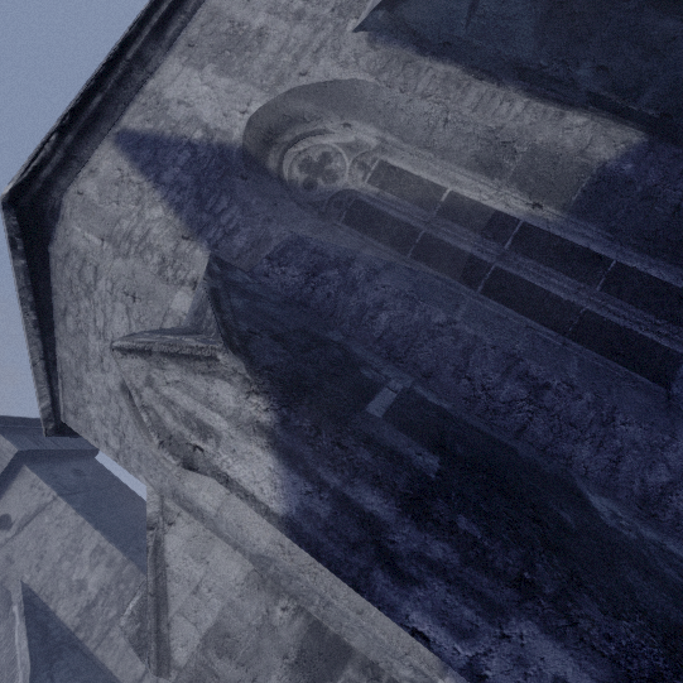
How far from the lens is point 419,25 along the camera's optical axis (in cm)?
306

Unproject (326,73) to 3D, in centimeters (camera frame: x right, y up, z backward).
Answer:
(-13, 212, -327)

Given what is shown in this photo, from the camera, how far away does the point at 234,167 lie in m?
3.19

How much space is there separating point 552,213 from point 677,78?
0.90m

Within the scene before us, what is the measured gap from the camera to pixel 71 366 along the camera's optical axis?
13.2ft

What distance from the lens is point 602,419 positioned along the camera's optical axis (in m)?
2.43

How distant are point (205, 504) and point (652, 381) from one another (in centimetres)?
373

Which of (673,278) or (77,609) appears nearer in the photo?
(673,278)

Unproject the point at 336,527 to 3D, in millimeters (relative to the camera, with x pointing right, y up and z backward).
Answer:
(-23, -712, -1527)

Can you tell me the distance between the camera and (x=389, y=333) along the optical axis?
8.89 ft

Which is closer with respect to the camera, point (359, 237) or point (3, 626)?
point (359, 237)

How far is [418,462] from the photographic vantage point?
162cm

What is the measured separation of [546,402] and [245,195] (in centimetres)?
255

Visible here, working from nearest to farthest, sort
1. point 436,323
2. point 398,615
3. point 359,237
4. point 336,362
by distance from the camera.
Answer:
point 398,615 < point 336,362 < point 436,323 < point 359,237

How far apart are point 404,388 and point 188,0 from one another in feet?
12.7

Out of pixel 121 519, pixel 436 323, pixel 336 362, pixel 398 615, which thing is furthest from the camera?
pixel 121 519

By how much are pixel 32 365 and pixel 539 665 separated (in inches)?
190

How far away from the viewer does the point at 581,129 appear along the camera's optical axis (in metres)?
2.87

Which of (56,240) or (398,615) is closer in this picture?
(398,615)

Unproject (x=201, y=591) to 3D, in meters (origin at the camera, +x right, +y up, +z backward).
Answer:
(-1.34, -2.38, -3.71)

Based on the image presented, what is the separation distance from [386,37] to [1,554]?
1647 cm

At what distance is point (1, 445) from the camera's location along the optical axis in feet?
40.0

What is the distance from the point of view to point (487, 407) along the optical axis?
252 cm
